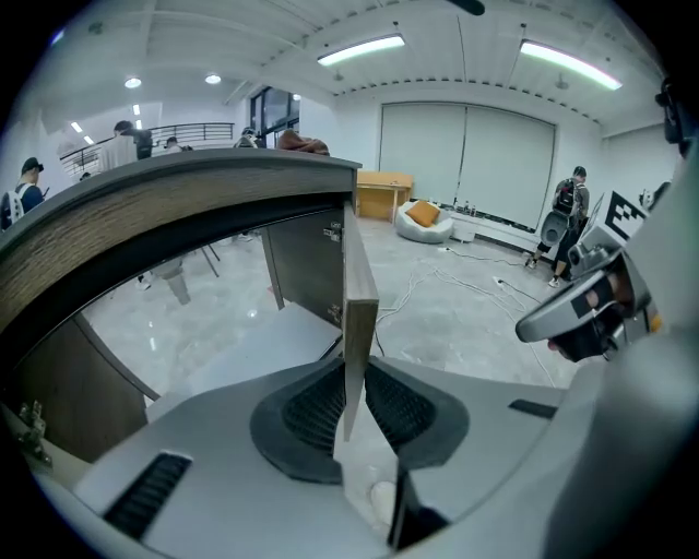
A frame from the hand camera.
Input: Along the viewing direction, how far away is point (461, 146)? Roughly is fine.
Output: About 87 in.
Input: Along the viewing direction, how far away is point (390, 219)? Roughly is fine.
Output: About 123 in.
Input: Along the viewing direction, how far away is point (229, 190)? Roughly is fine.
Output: About 7 in.
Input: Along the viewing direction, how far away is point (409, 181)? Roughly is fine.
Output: About 112 in.
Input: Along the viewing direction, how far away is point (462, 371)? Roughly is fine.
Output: About 26 in.
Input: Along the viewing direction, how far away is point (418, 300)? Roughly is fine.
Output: About 45 in.
